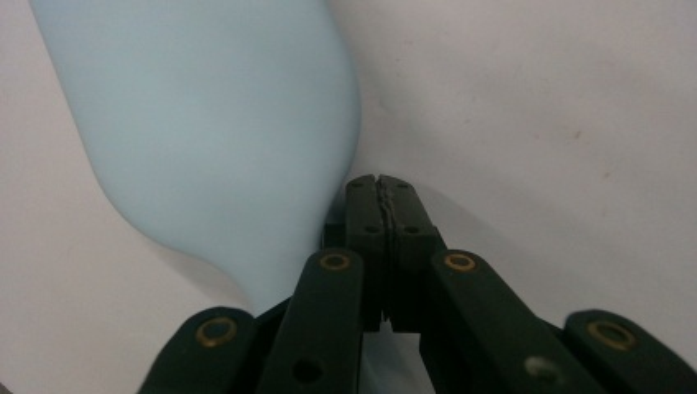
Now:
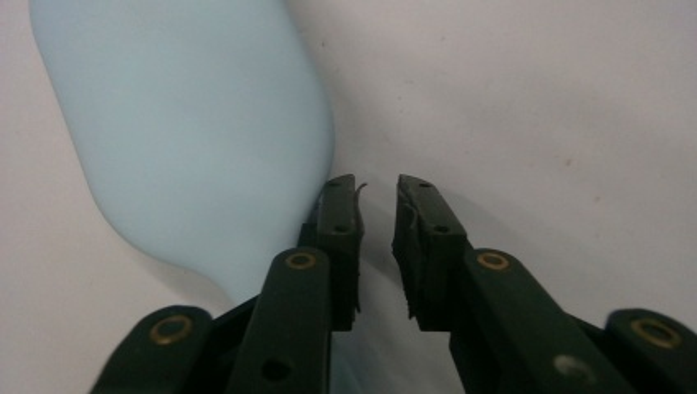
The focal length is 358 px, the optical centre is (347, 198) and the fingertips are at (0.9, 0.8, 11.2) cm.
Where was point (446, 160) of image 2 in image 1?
[445, 129]
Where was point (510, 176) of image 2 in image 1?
[513, 148]
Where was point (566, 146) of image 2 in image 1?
[576, 116]
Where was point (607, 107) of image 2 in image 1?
[624, 73]
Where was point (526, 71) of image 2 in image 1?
[538, 32]
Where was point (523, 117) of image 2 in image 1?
[531, 83]
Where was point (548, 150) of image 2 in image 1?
[556, 120]
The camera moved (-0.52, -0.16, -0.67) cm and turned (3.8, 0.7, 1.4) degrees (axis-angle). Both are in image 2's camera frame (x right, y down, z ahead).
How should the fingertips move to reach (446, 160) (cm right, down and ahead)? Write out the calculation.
Match in image 1: (445, 129)
Lens distortion: small
Corrected for the turn = (445, 129) rotated by (-3.8, -0.7, -1.4) degrees = (438, 151)
Disparity in y = 151 - 160 = -9 px, too small to triangulate
Depth by eye: about 12.1 cm
Right of the camera = (x - centre x) * depth / focal length = (446 - 347) * 12.1 / 358 = 3.3 cm
Down from the camera = (y - centre y) * depth / focal length = (160 - 198) * 12.1 / 358 = -1.3 cm
From the fingertips = (right, down, depth) - fingertips = (3.3, -1.3, 12.1) - (0.9, 0.8, 11.2) = (2.4, -2.1, 0.9) cm
Between the fingers? maybe
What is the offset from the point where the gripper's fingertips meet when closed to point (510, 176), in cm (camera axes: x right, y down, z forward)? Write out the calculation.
Match in image 1: (513, 148)
Lens distortion: small
Corrected for the turn = (513, 148) rotated by (-3.8, -0.7, -1.4) degrees = (506, 168)
Disparity in y = 168 - 176 = -8 px, too small to triangulate
Depth by eye: about 11.8 cm
Right of the camera = (x - centre x) * depth / focal length = (510 - 347) * 11.8 / 358 = 5.4 cm
Down from the camera = (y - centre y) * depth / focal length = (176 - 198) * 11.8 / 358 = -0.7 cm
From the fingertips = (right, down, depth) - fingertips = (5.4, -0.7, 11.8) - (0.9, 0.8, 11.2) = (4.5, -1.5, 0.6) cm
Between the fingers? maybe
